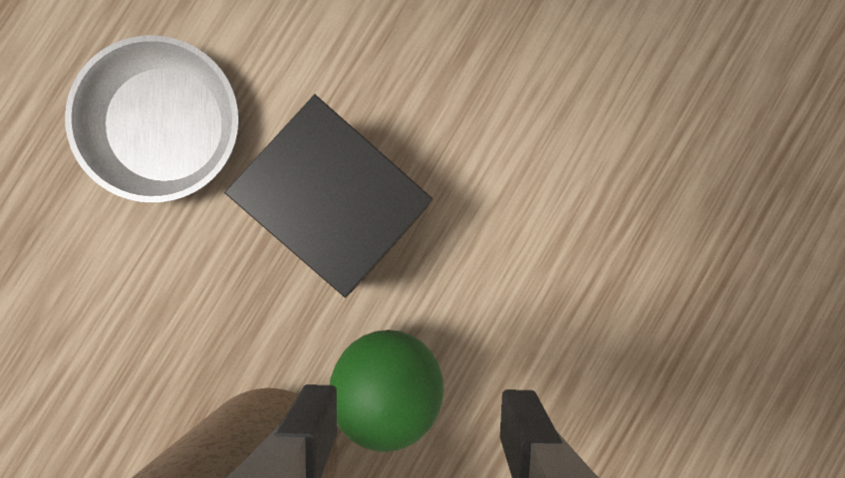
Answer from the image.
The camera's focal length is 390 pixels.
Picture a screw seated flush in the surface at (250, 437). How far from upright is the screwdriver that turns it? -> around 88 degrees
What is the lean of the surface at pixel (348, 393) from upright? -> around 52 degrees
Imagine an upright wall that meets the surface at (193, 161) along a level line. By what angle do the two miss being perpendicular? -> around 0 degrees
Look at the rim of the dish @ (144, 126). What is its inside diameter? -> around 8.2cm
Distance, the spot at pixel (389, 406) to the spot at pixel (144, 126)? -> around 19.8cm
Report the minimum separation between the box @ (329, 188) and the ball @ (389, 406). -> around 2.3cm
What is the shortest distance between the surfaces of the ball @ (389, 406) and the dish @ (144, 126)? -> around 11.3cm
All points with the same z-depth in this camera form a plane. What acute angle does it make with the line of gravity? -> around 87 degrees
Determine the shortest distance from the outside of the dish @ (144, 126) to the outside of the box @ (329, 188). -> around 2.3cm
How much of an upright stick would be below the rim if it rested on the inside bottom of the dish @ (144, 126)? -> around 1.0cm
